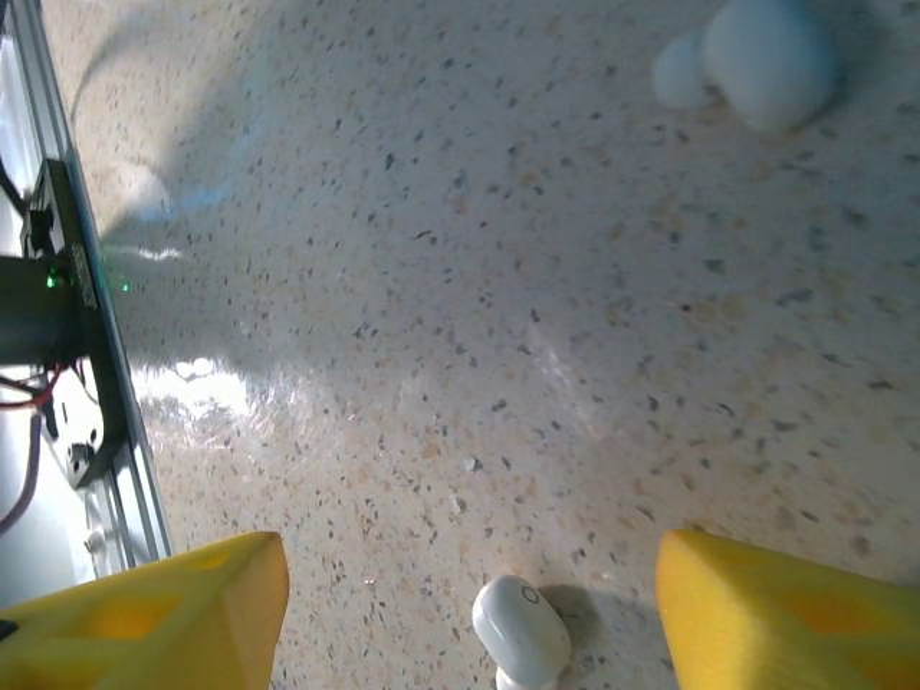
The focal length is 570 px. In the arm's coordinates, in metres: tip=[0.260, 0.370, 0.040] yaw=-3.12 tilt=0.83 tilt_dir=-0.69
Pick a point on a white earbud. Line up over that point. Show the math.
White earbud: at (522, 631)
Where the gripper would land: (562, 522)
Gap right in the picture ≈ -0.005 m
Gap up in the picture ≈ -0.022 m
Picture right, in the arm's axes = (cos(yaw), sin(yaw)) = (cos(-3.12), sin(-3.12)) = (-1.000, -0.022)
Picture up, in the arm's axes = (-sin(yaw), cos(yaw)) = (0.022, -1.000)
Move = gap right · picture right + gap up · picture up = -0.005 · (-1.000, -0.022) + (-0.022) · (0.022, -1.000) = (0.005, 0.022) m
New position = tip + move = (0.260, 0.370) + (0.005, 0.022) = (0.265, 0.392) m
Distance to move = √(0.005² + 0.022²) = 0.023 m
Lined up before moving (within 0.02 m)? 0.023 ≥ 0.02, so no
